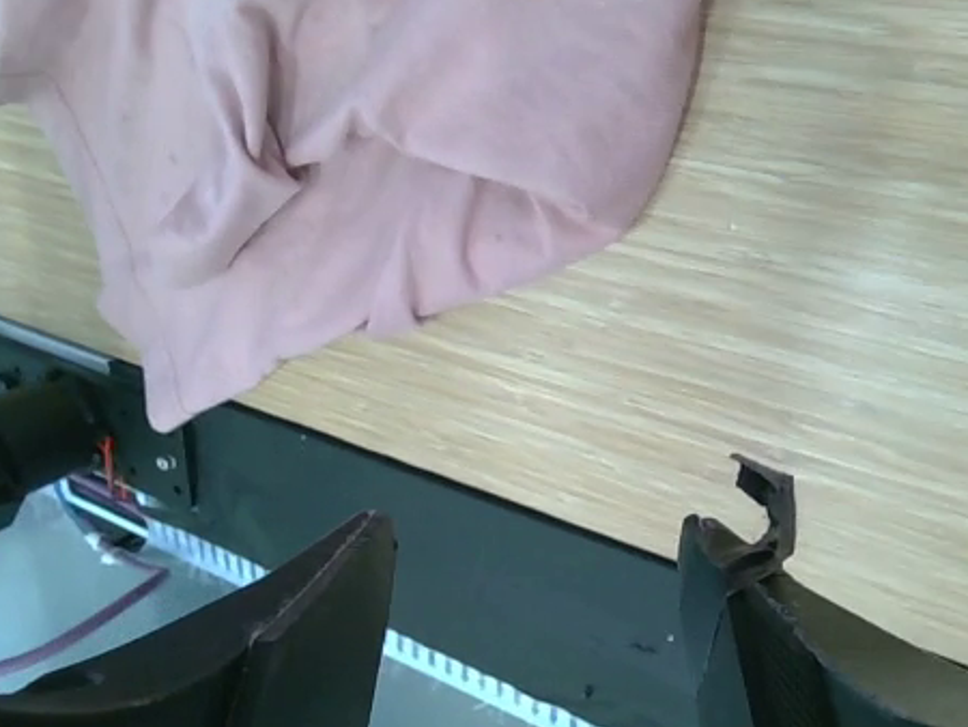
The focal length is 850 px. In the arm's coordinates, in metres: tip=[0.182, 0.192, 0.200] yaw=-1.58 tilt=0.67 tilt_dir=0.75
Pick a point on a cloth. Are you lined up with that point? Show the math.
Cloth: pixel (325, 130)
Spot straight below the gripper: (793, 298)
Gap right in the image ≈ -0.200 m
Gap up in the image ≈ 0.051 m
Image right, in the arm's axes = (cos(yaw), sin(yaw)) = (cos(-1.58), sin(-1.58)) = (-0.009, -1.000)
Image up, in the arm's axes = (-sin(yaw), cos(yaw)) = (1.000, -0.009)
Move = gap right · image right + gap up · image up = -0.200 · (-0.009, -1.000) + 0.051 · (1.000, -0.009) = (0.053, 0.200) m
Goal = tip + move = (0.182, 0.192) + (0.053, 0.200) = (0.235, 0.392) m
Length of the move = √(0.053² + 0.200²) = 0.207 m
Lined up (within 0.02 m)? 0.207 ≥ 0.02, so no
